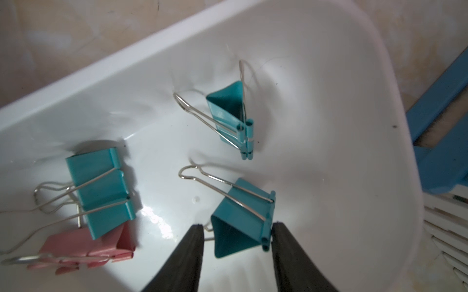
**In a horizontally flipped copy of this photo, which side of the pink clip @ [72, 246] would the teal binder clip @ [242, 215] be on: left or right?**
left

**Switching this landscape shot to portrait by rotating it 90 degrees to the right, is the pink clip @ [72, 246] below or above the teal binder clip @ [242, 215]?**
above

